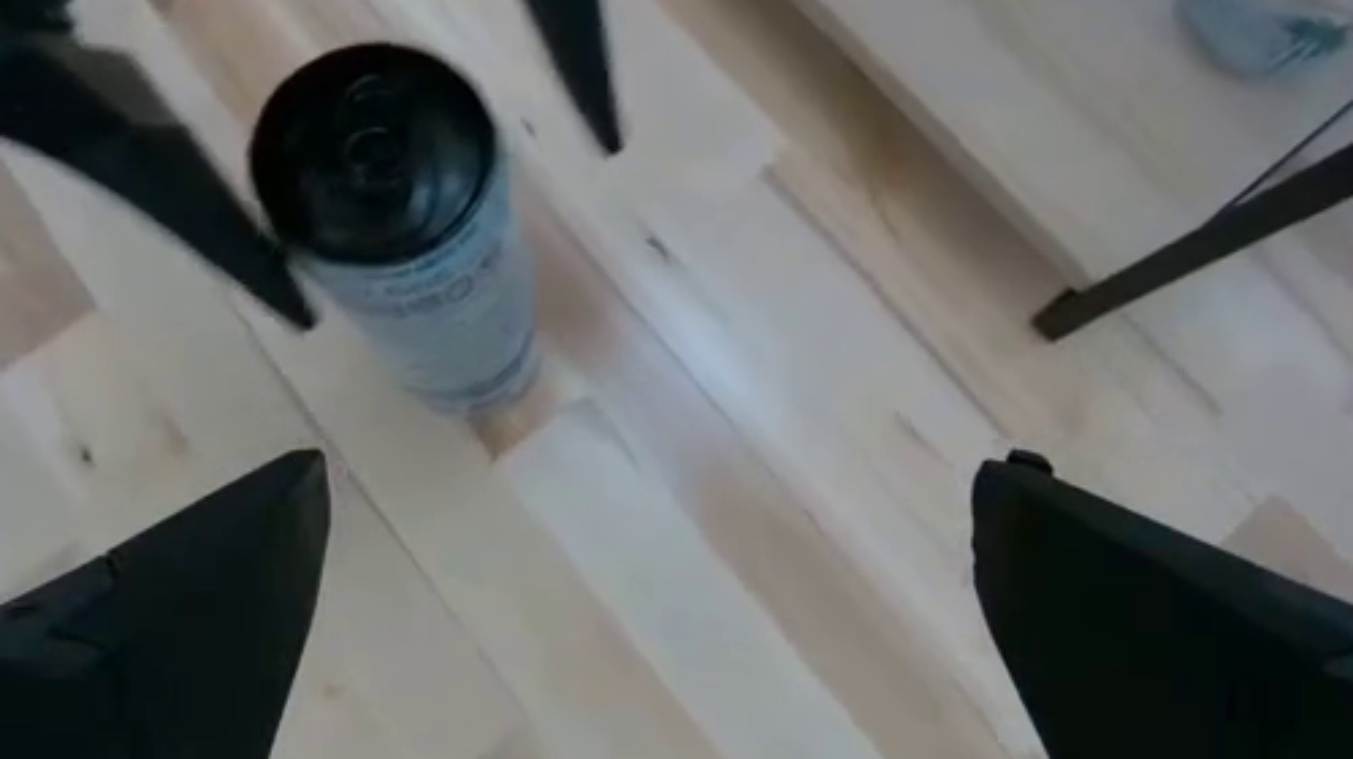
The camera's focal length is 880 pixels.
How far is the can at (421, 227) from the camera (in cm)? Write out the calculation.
Actual size ~ 5.1 cm
Edges: (293, 263), (510, 203)
Size in pixels = sqrt((510 - 293)**2 + (263 - 203)**2) = 225 px
Depth = focal length * actual size / size in pixels = 880 * 5.1 / 225 = 19.9 cm
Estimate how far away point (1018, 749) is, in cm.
29.6
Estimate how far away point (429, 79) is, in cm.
19.4
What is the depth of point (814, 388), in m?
0.332
